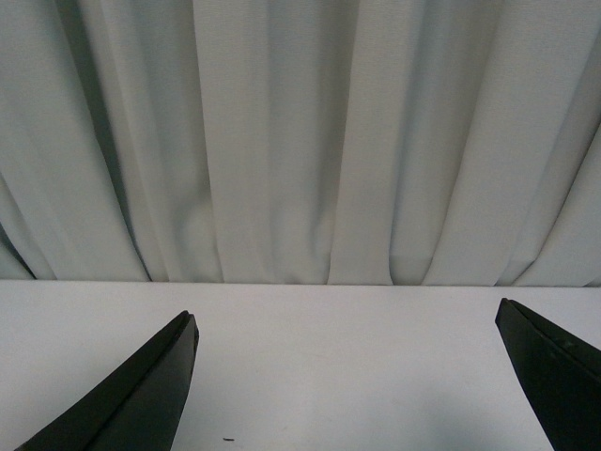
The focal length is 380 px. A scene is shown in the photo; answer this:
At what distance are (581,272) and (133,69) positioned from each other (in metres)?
0.575

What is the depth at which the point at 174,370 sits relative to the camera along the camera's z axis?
0.280ft

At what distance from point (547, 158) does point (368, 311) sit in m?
0.258

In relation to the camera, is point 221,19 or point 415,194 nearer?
point 221,19

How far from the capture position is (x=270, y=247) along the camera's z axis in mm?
471

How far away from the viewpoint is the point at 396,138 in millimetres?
362

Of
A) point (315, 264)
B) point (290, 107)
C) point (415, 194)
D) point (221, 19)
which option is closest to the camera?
point (221, 19)

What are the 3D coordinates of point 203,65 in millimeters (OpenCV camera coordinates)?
(-90, -152, 343)

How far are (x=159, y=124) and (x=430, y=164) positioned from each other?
29.0 centimetres

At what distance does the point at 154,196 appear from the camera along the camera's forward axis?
0.432 metres

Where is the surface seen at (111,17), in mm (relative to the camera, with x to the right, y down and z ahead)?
(-163, -183, 319)

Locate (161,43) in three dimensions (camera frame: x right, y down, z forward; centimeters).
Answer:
(-12.9, -17.3, 34.5)

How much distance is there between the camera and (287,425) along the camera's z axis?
0.345m

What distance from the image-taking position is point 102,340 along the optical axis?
1.437 ft

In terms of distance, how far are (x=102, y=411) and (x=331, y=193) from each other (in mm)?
376

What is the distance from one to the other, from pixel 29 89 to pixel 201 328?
30.9 cm

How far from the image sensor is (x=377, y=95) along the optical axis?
0.341 m

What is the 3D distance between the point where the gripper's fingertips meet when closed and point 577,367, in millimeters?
54

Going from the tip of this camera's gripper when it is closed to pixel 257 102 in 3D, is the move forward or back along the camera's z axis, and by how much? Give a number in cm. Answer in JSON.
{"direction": "forward", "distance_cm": 25.6}

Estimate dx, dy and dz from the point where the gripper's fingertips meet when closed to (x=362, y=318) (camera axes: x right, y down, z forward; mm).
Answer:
(67, 87, 360)

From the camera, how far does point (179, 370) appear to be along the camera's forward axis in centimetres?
8.8

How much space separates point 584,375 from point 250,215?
15.21 inches

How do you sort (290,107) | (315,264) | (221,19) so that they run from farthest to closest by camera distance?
(315,264) → (290,107) → (221,19)

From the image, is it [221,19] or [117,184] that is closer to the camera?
[221,19]

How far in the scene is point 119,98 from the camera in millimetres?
388

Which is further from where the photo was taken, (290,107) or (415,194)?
(415,194)

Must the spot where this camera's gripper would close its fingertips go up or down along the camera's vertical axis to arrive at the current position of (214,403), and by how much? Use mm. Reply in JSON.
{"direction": "down", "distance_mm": 149}
